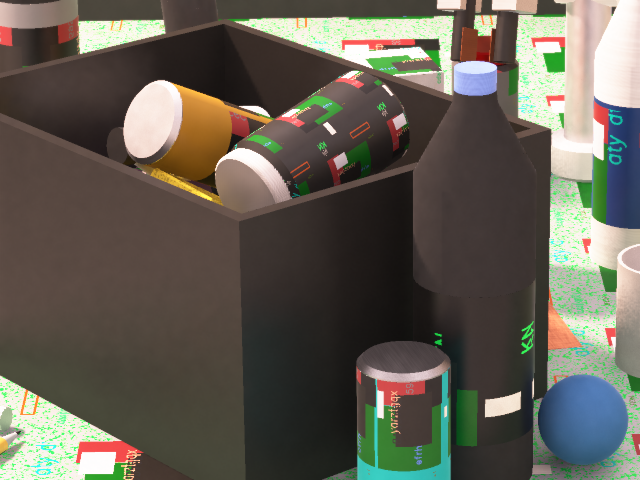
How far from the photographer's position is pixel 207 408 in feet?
6.658

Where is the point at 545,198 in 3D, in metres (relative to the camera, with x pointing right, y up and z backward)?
(0.172, 0.032, -2.137)

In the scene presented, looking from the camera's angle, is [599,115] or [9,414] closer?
[9,414]

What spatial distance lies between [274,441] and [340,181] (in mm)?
207

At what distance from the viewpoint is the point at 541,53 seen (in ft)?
10.014

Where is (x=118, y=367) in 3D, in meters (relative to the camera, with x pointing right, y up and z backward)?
(-0.151, -0.096, -2.110)

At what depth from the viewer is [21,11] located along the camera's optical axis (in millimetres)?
2701

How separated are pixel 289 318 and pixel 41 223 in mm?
251

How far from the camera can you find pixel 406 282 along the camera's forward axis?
6.775 feet

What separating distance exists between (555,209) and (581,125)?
105mm

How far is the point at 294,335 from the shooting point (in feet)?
6.582

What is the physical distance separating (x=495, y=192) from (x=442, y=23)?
4.035 feet

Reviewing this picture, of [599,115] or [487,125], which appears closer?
[487,125]

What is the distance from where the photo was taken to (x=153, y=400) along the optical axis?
2.083m

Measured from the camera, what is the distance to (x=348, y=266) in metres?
2.022

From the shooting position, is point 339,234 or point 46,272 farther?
point 46,272

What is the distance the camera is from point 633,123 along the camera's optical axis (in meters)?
2.396
